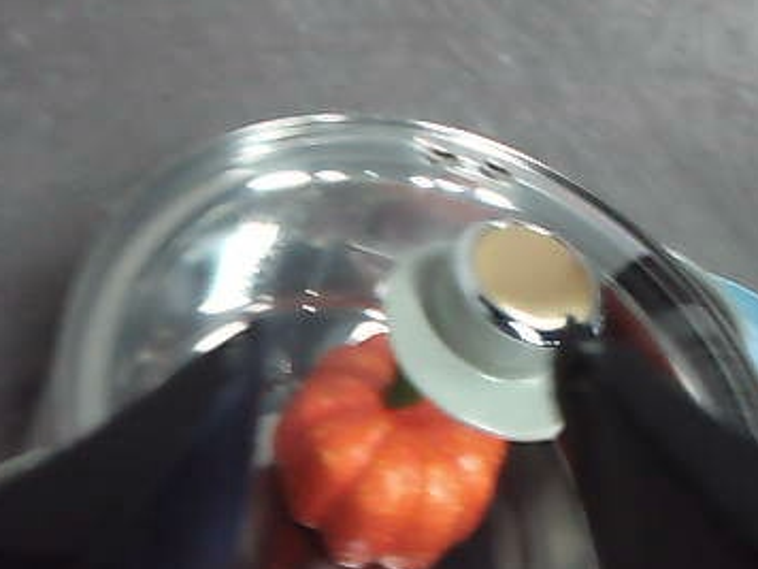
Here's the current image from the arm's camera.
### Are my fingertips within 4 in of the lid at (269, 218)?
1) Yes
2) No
2)

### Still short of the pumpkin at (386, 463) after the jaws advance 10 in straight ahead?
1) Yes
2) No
2)

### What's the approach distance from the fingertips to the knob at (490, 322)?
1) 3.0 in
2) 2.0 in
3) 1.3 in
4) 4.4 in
4)

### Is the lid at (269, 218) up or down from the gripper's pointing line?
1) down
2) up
1)

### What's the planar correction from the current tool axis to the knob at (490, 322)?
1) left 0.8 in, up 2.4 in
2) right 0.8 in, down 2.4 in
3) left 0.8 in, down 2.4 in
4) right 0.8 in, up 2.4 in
2)

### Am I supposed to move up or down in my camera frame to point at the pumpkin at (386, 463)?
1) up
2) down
2)

